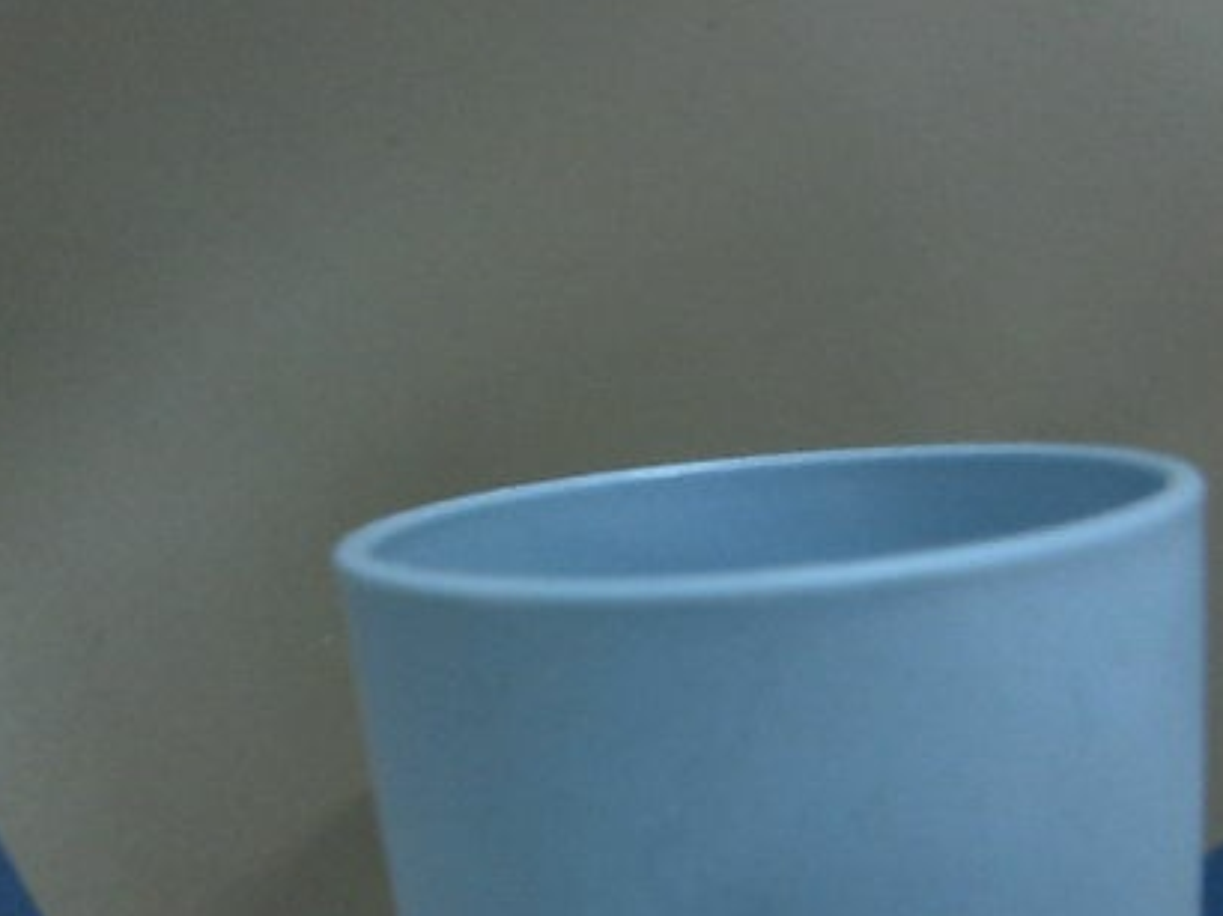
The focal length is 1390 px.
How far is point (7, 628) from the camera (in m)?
0.19
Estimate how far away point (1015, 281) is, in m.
0.21
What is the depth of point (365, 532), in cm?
18.5
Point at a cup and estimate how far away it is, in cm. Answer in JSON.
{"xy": [791, 771], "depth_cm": 10.4}
